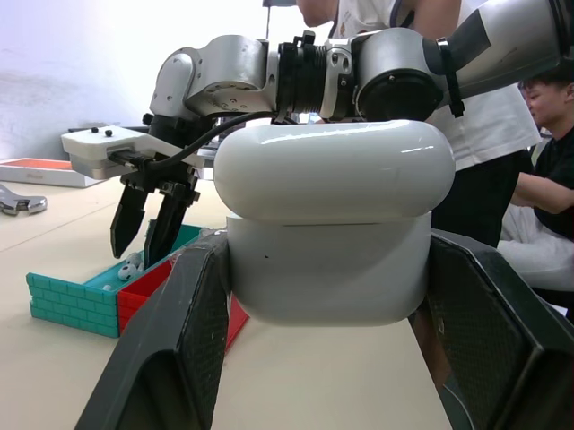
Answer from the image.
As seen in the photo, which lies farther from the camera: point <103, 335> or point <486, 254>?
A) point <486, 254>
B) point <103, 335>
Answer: B) point <103, 335>
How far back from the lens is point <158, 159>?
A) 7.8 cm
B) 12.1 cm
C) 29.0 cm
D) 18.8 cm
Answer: C) 29.0 cm
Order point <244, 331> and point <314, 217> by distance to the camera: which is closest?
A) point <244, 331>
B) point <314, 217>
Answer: B) point <314, 217>
